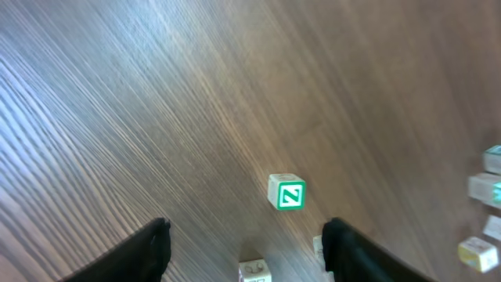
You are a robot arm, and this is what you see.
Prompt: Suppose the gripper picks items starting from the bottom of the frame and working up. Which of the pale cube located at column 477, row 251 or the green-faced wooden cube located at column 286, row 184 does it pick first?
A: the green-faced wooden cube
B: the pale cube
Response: B

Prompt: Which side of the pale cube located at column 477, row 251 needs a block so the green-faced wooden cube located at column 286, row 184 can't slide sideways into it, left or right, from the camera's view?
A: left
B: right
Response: A

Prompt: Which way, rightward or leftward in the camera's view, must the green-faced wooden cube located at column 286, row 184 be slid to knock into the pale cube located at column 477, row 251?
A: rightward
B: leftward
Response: A

